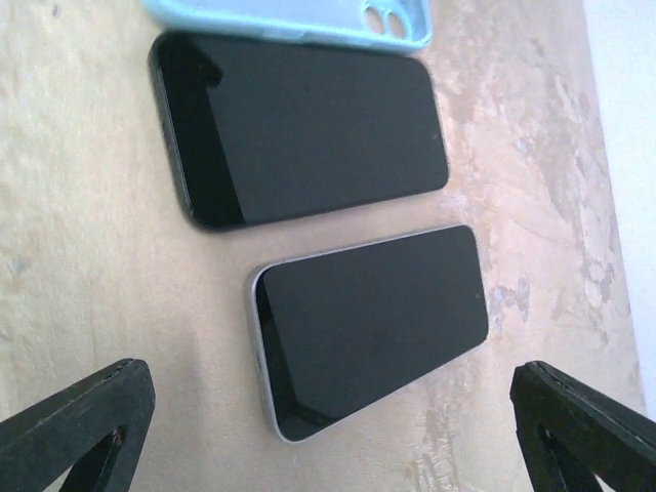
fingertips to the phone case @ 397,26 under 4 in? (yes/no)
No.

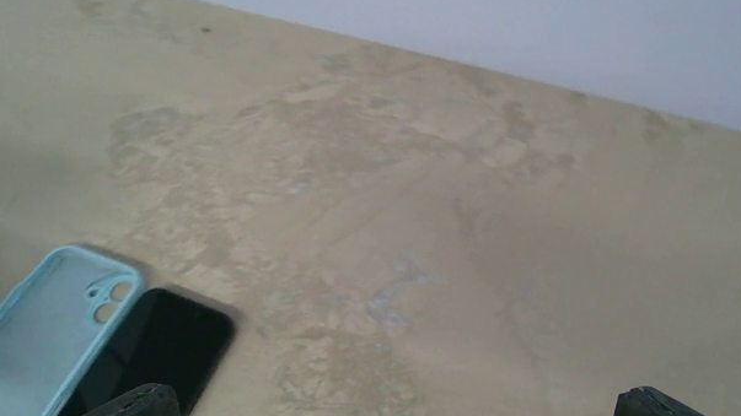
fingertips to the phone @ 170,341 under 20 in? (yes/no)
Yes.

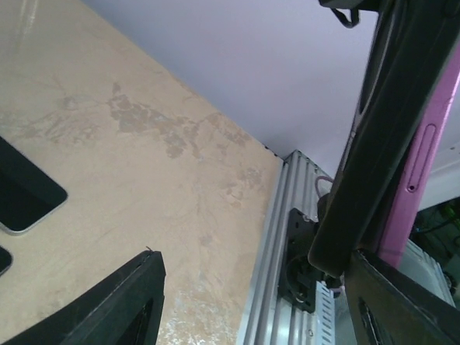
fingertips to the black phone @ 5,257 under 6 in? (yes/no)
No.

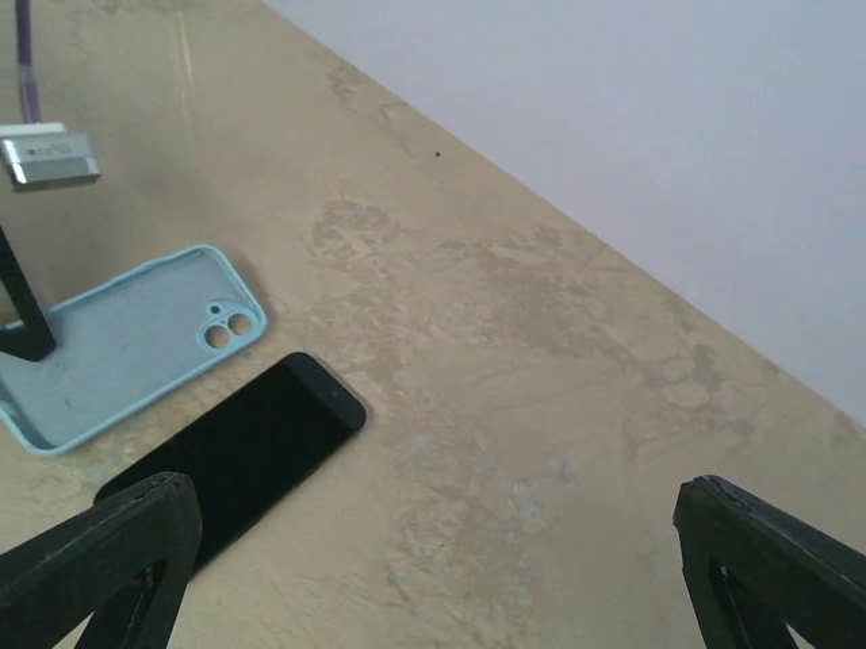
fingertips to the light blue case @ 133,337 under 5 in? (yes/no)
No.

